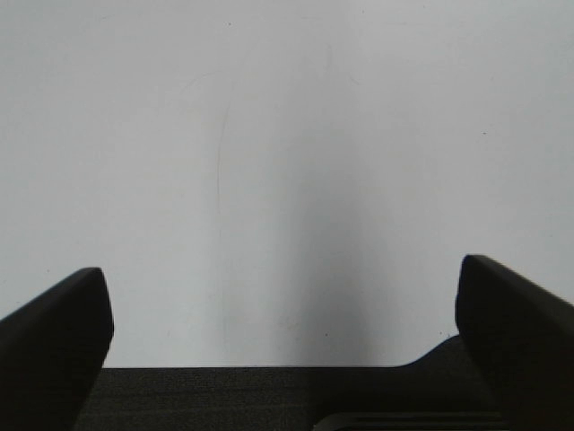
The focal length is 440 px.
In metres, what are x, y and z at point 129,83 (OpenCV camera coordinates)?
(-0.133, -0.096, 0.379)

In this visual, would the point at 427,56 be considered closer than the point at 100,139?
No

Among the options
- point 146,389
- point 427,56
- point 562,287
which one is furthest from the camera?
point 427,56

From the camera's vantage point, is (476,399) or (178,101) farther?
(178,101)

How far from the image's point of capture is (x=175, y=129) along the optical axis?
14.59 inches

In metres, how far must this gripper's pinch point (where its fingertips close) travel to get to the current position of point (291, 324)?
0.225

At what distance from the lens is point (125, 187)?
357 millimetres

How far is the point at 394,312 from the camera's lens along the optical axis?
34.1 cm

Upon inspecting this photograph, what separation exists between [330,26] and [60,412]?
37.3cm

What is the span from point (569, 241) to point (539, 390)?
324 millimetres

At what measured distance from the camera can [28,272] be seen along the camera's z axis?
1.112 ft

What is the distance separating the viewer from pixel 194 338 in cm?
33.1

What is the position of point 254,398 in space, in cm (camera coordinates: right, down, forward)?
(-2.3, 14.7, 32.4)

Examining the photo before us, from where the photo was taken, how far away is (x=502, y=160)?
0.374m

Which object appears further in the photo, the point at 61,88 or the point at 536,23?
the point at 536,23

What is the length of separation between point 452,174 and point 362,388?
0.184 m

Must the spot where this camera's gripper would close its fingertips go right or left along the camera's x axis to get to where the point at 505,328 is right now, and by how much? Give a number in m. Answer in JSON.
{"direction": "right", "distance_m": 0.049}

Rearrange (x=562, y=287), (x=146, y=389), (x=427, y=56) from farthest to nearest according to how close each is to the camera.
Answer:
(x=427, y=56) → (x=562, y=287) → (x=146, y=389)

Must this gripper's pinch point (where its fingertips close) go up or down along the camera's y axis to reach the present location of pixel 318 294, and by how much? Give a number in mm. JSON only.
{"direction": "down", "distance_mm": 45}

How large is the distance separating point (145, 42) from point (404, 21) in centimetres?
23.1

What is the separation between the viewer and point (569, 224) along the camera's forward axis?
1.190 ft

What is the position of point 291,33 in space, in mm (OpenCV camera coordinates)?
(6, -145, 396)

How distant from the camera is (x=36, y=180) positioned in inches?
14.03

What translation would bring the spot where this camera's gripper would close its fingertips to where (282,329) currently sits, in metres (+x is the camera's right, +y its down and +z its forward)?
(-0.002, 0.069, 0.214)

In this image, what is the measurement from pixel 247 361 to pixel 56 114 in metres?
0.253

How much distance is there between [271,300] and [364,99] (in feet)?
0.613

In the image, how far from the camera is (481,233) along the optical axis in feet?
1.177
